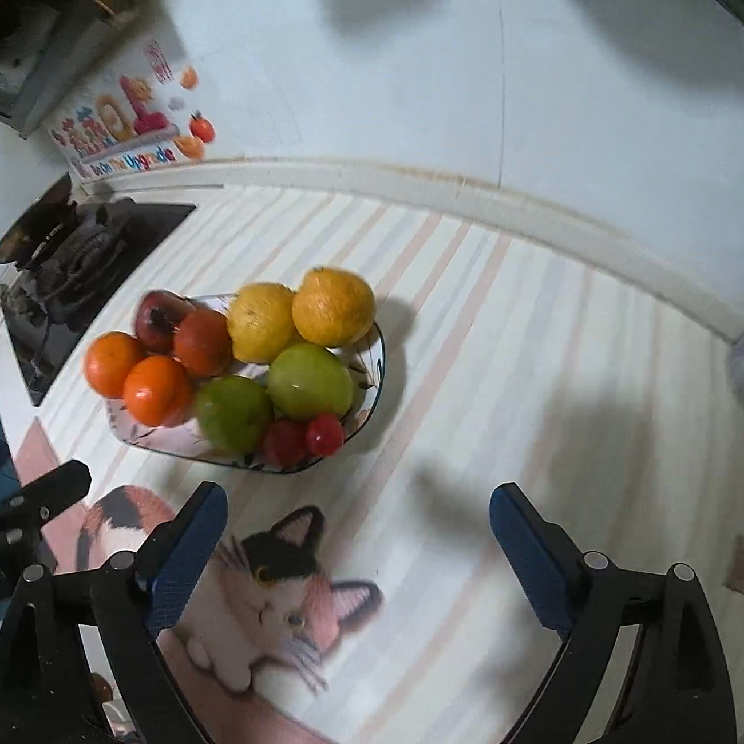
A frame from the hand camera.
In pixel coordinates, is x of the brownish-orange fruit at x=113, y=355 minus x of the small red fruit at x=323, y=432 positive or negative?

negative

To make the brownish-orange fruit at x=113, y=355 bump the small red fruit at x=323, y=432 by a sideways shove, should the shove go rightward or leftward, as the camera sees it?

rightward

